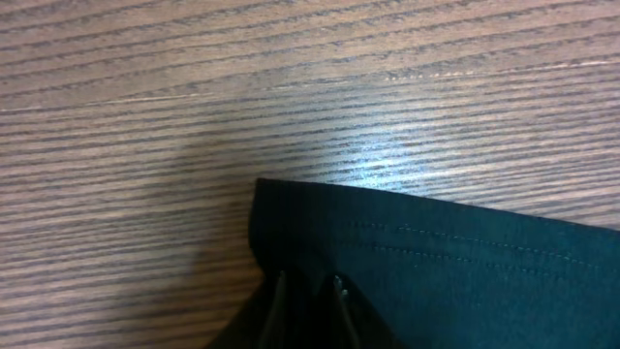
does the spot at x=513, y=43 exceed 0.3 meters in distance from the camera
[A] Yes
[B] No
[B]
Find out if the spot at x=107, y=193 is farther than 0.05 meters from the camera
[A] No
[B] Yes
[B]
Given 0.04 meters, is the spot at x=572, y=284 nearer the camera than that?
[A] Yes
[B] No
[B]
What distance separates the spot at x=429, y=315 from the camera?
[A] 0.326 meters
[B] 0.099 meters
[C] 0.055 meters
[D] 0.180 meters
[B]
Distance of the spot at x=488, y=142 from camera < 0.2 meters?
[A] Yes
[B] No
[A]
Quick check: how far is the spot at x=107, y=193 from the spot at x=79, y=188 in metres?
0.009 meters.
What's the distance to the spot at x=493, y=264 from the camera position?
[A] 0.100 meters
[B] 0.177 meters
[A]
